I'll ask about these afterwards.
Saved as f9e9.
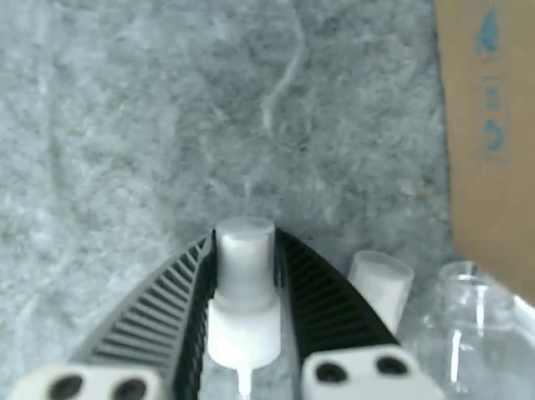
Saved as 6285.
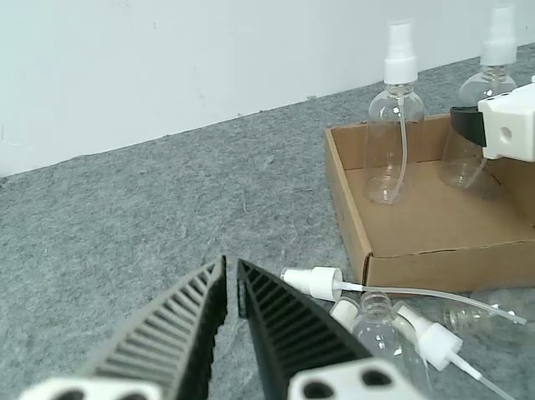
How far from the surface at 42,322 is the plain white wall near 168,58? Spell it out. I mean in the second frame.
Eleven inches

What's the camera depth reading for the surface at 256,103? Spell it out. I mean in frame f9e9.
Four inches

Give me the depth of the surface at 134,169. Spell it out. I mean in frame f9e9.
Five inches

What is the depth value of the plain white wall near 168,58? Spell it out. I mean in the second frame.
Sixteen inches

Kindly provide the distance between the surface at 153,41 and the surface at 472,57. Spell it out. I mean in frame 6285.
Sixteen inches

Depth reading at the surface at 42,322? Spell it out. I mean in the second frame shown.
Ten inches

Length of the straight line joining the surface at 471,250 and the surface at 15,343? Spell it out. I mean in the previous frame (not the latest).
Six inches

